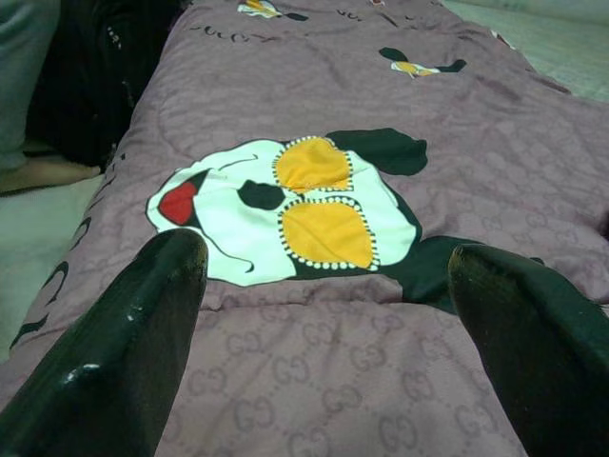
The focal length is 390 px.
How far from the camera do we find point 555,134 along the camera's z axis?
1.524ft

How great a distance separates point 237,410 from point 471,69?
25.93 inches

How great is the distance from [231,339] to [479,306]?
13.1cm

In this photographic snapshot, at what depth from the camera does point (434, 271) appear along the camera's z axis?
0.244 metres

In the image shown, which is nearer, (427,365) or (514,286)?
(514,286)

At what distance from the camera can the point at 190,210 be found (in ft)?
0.917

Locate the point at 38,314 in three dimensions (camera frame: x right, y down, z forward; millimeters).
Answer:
(-164, 52, 236)

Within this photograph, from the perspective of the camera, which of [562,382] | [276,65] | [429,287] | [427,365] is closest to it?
[562,382]

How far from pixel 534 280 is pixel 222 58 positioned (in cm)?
54.7

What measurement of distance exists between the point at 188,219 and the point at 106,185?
103 millimetres

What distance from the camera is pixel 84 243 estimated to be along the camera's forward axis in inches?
10.43

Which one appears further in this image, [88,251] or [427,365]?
[88,251]

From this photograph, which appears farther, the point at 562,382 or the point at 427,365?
the point at 427,365

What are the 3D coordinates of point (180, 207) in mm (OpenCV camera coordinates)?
(-93, -16, 283)

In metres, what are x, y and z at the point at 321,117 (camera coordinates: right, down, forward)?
(0.014, -0.123, 0.428)

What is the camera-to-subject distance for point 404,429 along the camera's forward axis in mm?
160

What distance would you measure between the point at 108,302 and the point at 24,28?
82.2cm

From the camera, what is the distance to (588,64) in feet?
2.937

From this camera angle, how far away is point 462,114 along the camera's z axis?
19.07 inches

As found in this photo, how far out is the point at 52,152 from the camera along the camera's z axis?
91.8 centimetres

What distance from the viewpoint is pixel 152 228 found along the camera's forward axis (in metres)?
0.266

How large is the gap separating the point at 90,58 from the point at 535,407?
37.86 inches

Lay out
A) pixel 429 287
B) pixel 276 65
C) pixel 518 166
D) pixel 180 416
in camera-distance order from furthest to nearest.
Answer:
1. pixel 276 65
2. pixel 518 166
3. pixel 429 287
4. pixel 180 416
